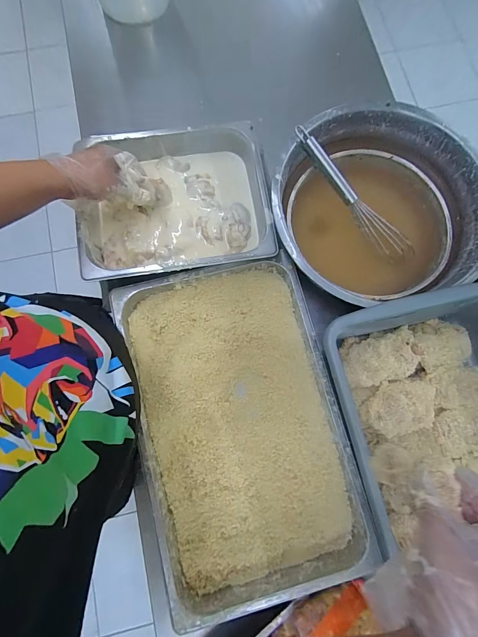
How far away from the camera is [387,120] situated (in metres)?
0.56

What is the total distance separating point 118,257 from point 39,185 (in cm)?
16.5

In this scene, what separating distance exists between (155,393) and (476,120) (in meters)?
2.33

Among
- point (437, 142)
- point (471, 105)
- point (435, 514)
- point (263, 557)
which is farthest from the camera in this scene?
point (471, 105)

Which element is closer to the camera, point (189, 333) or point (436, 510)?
point (436, 510)

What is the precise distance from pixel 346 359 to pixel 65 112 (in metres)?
1.86

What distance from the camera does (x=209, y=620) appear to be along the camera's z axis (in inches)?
17.49

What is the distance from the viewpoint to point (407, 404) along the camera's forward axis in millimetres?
505

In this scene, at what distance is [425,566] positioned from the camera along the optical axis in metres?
0.25

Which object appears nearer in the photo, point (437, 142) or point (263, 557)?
point (263, 557)

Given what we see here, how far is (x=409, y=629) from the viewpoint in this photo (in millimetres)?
258

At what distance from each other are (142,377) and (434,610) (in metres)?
0.44

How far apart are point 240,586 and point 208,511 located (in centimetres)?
11.5

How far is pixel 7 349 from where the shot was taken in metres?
0.25

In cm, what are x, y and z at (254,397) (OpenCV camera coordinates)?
(2.9, 14.4, 56.6)

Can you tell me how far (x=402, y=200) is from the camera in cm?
58.2

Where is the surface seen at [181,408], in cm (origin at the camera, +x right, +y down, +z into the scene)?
(-9.9, 15.4, 52.9)

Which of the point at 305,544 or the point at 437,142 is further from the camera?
the point at 437,142

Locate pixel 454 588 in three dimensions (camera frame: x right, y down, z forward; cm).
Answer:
(16.0, 20.1, 23.1)

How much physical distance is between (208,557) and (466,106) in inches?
95.45

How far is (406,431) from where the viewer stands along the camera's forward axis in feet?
1.67

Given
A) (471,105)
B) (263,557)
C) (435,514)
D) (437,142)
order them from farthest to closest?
(471,105) → (437,142) → (263,557) → (435,514)

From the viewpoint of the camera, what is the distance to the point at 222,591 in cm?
47.9
